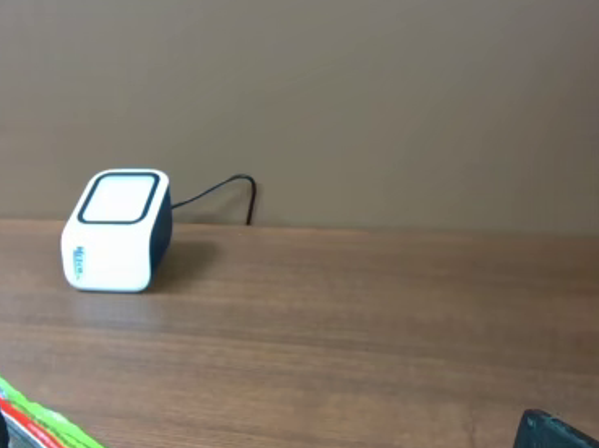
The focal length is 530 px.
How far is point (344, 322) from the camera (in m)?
0.453
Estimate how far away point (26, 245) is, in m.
0.620
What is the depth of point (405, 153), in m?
0.580
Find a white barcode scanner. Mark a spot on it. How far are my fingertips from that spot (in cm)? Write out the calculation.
Where the fingertips would meet: at (258, 433), depth ≈ 9.5 cm
White barcode scanner: at (114, 242), depth ≈ 49.2 cm
Forward = object depth − fingertip depth = 49.2 − 9.5 = 39.7 cm
Right of the fingertips ≈ -13.5 cm
Down from the fingertips ≈ -3.2 cm
Straight-line distance = √(forward² + right² + down²) = √(39.7² + (-13.5)² + (-3.2)²) = 42.1 cm
